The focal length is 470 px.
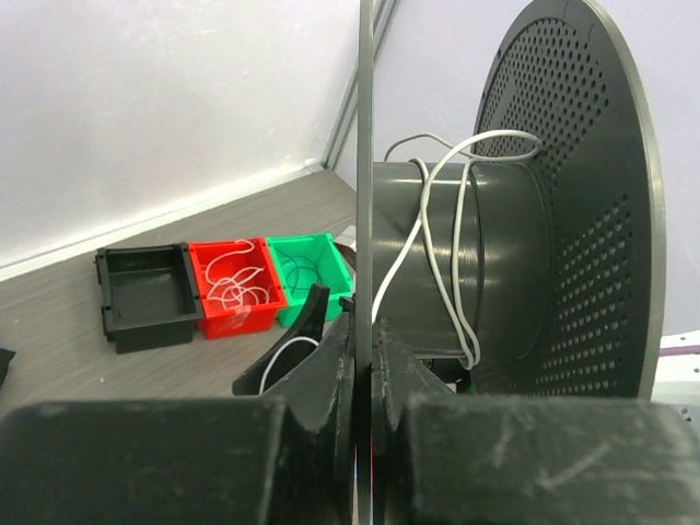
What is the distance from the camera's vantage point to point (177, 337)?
0.689 metres

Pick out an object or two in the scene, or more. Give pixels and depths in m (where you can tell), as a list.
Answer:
- black bin [147, 296]: 0.742 m
- white cable [442, 252]

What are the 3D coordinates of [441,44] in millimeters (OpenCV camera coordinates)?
(166, -395, 848)

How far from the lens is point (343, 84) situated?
99.0 centimetres

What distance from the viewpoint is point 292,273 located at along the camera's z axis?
855 mm

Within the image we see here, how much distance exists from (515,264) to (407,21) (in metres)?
0.863

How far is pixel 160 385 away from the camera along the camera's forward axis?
65.6cm

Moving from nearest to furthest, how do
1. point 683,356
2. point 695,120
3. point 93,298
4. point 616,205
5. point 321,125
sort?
point 616,205 < point 683,356 < point 695,120 < point 93,298 < point 321,125

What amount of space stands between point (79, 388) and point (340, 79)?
0.724 metres

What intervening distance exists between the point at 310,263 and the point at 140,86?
0.392m

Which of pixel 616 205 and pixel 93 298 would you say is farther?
pixel 93 298

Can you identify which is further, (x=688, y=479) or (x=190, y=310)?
(x=190, y=310)

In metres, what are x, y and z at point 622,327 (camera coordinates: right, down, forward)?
(0.064, 0.015, 0.108)

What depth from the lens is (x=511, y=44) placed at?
0.587 feet

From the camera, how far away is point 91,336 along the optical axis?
0.673 metres

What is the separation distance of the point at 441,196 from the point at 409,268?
2.6cm

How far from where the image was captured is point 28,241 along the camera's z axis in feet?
2.351

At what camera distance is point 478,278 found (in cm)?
14.8
